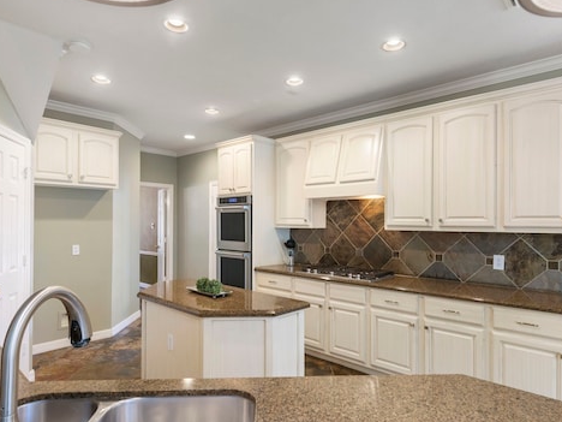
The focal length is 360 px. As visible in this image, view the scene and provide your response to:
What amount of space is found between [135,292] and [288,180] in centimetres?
266

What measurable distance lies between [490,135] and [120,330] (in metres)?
4.50

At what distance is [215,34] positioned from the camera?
247 centimetres

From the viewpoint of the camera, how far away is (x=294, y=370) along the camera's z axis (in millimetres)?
2400

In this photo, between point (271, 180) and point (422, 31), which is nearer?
point (422, 31)

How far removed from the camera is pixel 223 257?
4.58 metres

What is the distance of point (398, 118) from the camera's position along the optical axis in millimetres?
3393

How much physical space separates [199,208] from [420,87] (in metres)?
3.72

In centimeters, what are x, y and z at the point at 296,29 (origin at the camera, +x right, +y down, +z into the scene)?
(10, -118, 241)

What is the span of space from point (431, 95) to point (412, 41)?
1022mm

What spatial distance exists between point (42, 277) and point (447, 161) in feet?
13.5

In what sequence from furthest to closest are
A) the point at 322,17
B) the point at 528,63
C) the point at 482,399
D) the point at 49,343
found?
the point at 49,343 → the point at 528,63 → the point at 322,17 → the point at 482,399

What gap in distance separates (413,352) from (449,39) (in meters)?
2.38

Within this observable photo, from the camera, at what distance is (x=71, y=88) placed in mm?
3443

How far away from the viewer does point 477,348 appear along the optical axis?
2651 millimetres

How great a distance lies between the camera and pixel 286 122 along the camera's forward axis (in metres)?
4.58

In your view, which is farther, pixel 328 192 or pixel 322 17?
pixel 328 192

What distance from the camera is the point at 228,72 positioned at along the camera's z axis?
3.09 metres

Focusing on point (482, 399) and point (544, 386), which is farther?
point (544, 386)

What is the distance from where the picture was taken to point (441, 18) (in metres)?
2.28

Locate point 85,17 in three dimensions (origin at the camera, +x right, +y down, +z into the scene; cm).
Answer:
(-118, -117, 225)

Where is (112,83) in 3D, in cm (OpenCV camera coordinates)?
(-151, -114, 331)

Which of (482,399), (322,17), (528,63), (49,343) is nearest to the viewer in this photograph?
(482,399)
